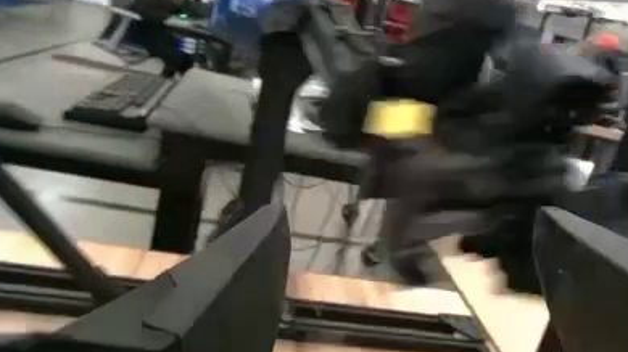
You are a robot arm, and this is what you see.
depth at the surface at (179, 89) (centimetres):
117.4
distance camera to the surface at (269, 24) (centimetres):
54.1
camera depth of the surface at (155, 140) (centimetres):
104.7
